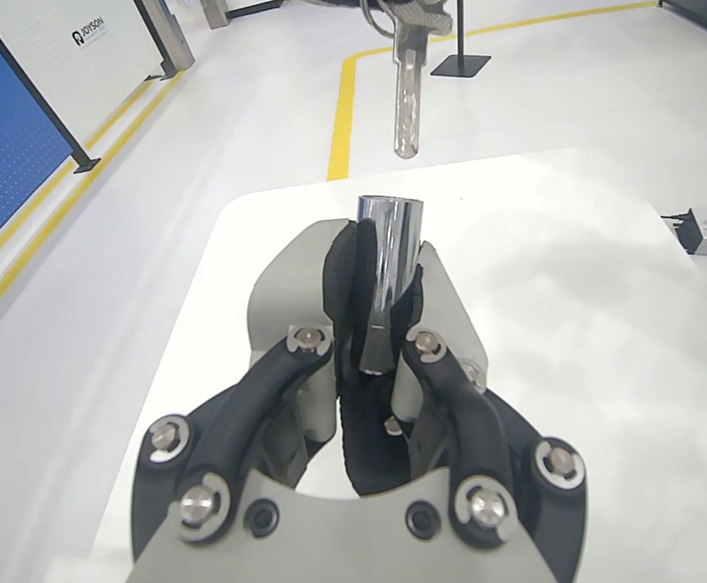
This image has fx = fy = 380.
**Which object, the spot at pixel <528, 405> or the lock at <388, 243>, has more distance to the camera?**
spot at pixel <528, 405>

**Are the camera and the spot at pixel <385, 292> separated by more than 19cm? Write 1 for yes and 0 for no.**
0

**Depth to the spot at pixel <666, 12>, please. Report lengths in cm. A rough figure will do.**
220

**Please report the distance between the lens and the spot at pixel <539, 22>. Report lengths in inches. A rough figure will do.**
97

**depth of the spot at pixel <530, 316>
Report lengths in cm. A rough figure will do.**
39

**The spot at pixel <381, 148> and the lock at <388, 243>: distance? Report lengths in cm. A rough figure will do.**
184

